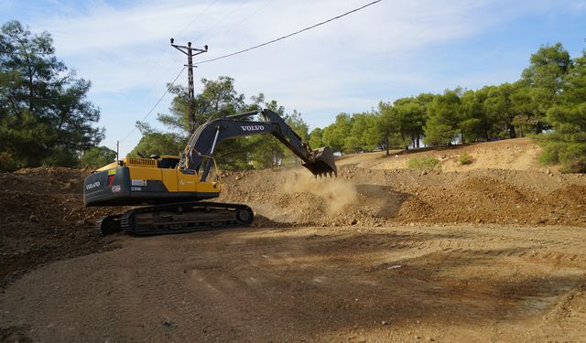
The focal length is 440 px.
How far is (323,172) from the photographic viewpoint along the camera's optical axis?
16109 millimetres

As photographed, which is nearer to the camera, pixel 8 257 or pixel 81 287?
pixel 81 287

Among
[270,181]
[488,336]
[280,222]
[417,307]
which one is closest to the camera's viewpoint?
[488,336]

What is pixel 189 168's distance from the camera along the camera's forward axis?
1253 centimetres

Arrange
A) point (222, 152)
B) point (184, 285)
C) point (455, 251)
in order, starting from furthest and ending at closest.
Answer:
point (222, 152), point (455, 251), point (184, 285)

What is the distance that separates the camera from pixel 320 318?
189 inches

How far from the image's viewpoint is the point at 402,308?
5.05 m

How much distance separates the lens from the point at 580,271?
6629mm

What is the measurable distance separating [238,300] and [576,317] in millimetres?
3851

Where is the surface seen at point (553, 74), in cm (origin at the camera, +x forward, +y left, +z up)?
(2406, -1431, 533)

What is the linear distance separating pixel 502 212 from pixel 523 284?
950 centimetres

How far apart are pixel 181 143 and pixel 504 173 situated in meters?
20.1

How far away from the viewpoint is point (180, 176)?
12.1 m

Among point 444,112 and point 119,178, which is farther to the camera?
point 444,112

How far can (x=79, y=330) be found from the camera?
4.67m

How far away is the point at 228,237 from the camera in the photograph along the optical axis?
11133 mm

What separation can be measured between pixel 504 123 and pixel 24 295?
173ft

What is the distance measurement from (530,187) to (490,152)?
22.4 meters

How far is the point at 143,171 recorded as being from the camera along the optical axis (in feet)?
37.4

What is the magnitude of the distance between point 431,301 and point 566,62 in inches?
991

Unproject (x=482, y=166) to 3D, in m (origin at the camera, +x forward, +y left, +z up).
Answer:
(36.28, -15.67, 0.46)

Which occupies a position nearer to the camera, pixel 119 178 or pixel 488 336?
pixel 488 336

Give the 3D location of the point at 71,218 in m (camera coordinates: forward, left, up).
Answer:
(14.41, 7.28, -1.54)
